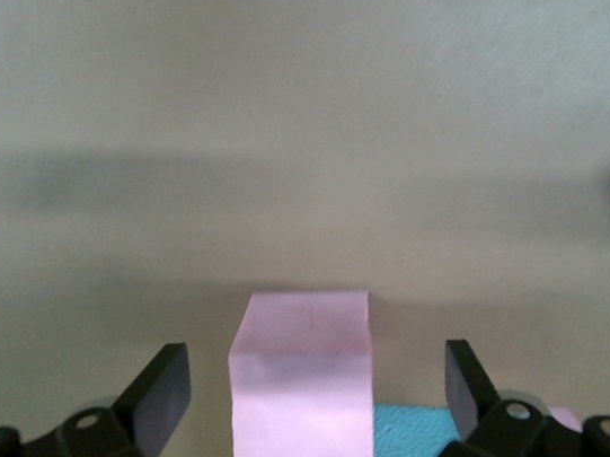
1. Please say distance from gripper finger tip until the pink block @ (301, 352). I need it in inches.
1.0 in.
